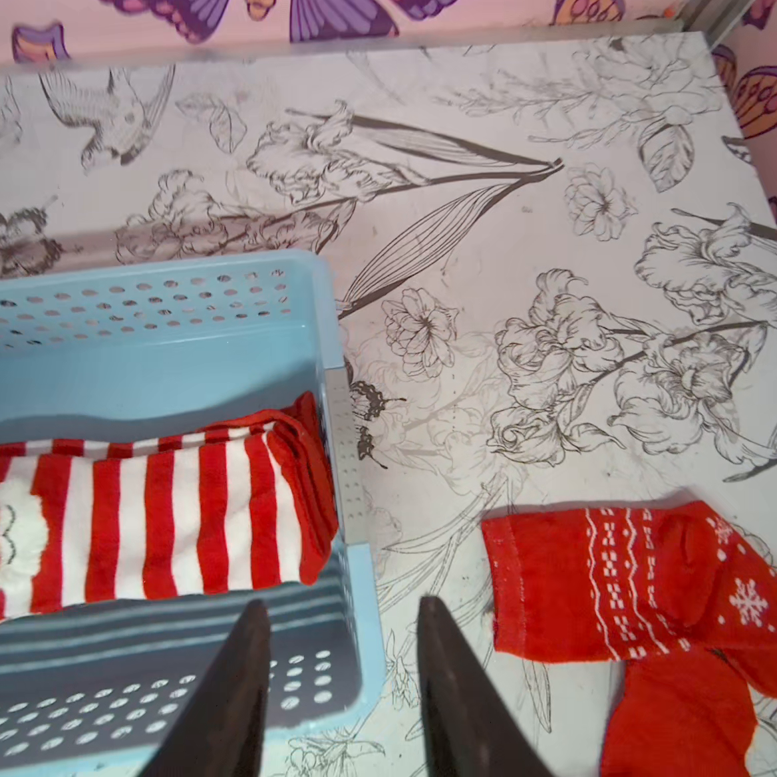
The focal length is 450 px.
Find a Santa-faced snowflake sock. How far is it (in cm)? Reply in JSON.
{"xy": [46, 525], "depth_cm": 24.4}
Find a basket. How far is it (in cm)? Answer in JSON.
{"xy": [122, 354], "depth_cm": 30.9}
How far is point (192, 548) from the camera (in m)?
0.243
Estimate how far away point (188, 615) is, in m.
0.270
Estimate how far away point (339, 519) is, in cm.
22.2
